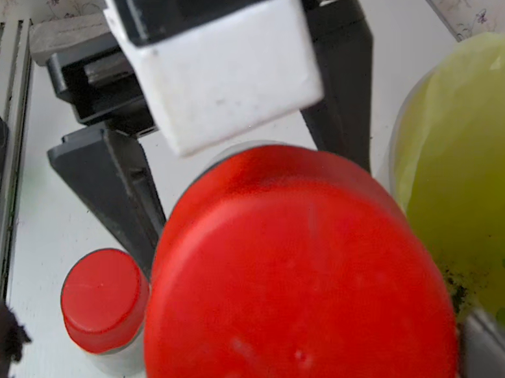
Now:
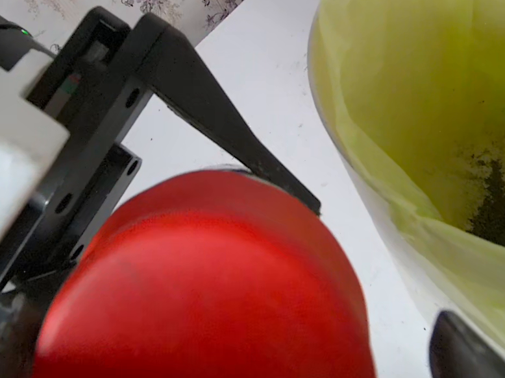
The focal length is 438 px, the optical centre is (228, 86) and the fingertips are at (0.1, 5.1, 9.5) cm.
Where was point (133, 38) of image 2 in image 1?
[335, 8]
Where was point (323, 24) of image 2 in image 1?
[431, 87]
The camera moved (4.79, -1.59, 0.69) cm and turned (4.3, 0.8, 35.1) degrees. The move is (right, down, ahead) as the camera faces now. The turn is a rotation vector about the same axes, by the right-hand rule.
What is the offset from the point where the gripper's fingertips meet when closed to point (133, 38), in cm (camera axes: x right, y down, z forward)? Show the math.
In image 1: (335, 8)
Lens distortion: small
With the camera's turn undone = (335, 8) rotated by (-4.3, -0.8, -35.1) degrees = (274, -5)
Shift in x = 274 − 133 = 141 px
Pixels from centre = 274 − 228 = 46 px
Depth = (focal length × move right − pixels from centre × move ahead) / shift = (438 × 4.79 − 46 × 0.69) / 141 = (2098.02 − 31.74) / 141 = 2066.28 / 141 = 14.7 cm
Right of the camera = (x − centre x) × depth / focal length = (133 − 228) × 14.7 / 438 = -3.2 cm
Down from the camera = (y − centre y) × depth / focal length = (38 − 86) × 14.7 / 438 = -1.6 cm
From the fingertips = (right, down, depth) − fingertips = (-3.2, -1.6, 14.7) − (0.1, 5.1, 9.5) = (-3.3, -6.7, 5.2) cm
Between the fingers? no
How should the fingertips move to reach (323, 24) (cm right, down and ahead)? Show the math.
In image 1: (431, 87)
Lens distortion: small
With the camera's turn undone = (431, 87) rotated by (-4.3, -0.8, -35.1) degrees = (396, 4)
Shift in x = 396 − 323 = 73 px
Pixels from centre = 396 − 228 = 168 px
Depth = (focal length × move right − pixels from centre × move ahead) / shift = (438 × 4.79 − 168 × 0.69) / 73 = (2098.02 − 115.92) / 73 = 1982.1 / 73 = 27.2 cm
Right of the camera ≈ 5.9 cm
Down from the camera ≈ -3.6 cm
From the fingertips = (right, down, depth) − fingertips = (5.9, -3.6, 27.2) − (0.1, 5.1, 9.5) = (5.8, -8.7, 17.7) cm
Between the fingers? no
